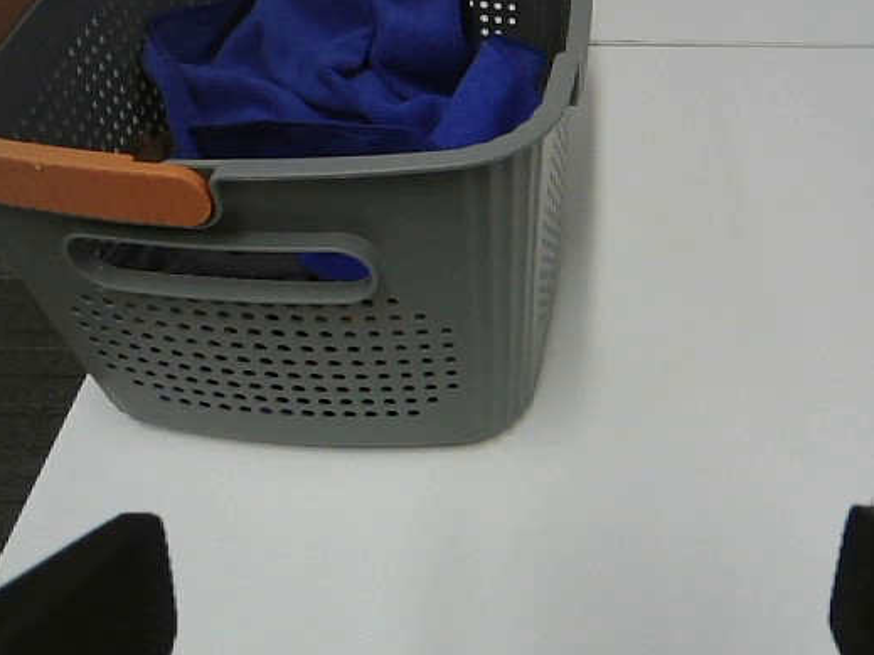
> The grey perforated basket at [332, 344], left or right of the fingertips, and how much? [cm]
7.0 centimeters to the left.
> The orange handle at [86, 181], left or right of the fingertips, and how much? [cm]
13.8 centimeters to the left.
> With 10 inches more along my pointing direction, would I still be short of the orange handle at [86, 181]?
No
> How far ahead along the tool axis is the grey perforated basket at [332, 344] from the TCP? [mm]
Looks like 233 millimeters.
